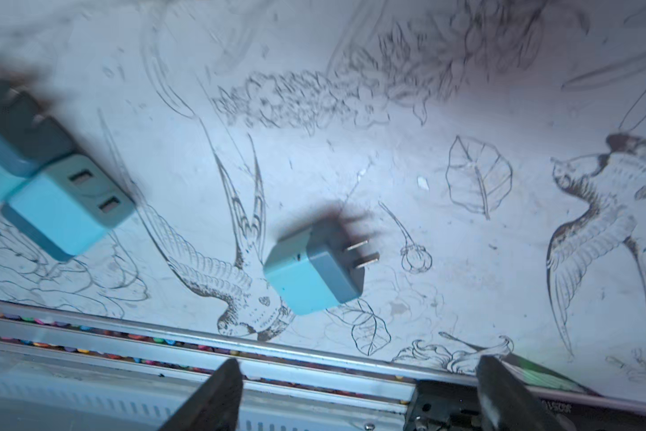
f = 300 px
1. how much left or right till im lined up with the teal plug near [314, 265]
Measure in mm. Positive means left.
26
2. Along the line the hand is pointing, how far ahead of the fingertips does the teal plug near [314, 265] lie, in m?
0.069
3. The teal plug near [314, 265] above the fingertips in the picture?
yes
